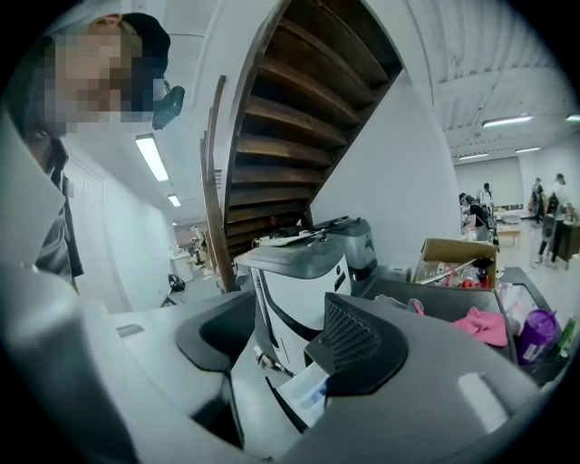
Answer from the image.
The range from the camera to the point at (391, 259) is 1.2 metres.
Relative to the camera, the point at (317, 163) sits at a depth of 1.4 metres.
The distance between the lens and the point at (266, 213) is 1.7 metres.
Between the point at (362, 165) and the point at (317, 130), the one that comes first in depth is the point at (317, 130).
